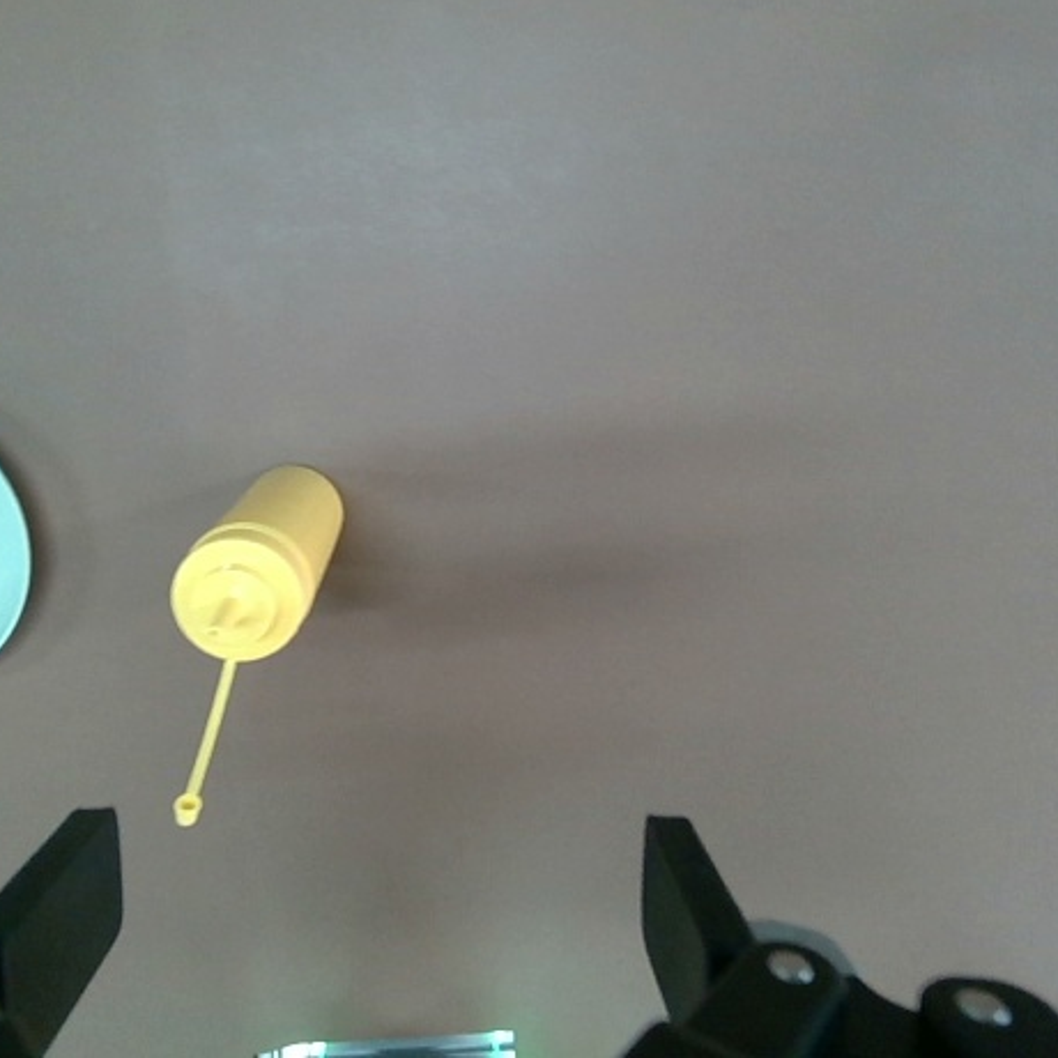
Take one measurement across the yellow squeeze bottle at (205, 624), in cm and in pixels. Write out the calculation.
Physical size: about 5.0 cm
Endpoints: (170, 605), (265, 657)
Apparent size = sqrt((265 - 170)^2 + (657 - 605)^2) = 108 px
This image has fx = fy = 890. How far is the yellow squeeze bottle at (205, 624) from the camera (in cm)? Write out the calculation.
Depth = focal length * physical size / apparent size = 890 * 5.0 / 108 = 41.2 cm
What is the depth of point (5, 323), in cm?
54.2
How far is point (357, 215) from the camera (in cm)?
52.8
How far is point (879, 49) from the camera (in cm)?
50.7
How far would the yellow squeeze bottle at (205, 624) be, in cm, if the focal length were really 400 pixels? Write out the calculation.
Depth = focal length * physical size / apparent size = 400 * 5.0 / 108 = 18.5 cm
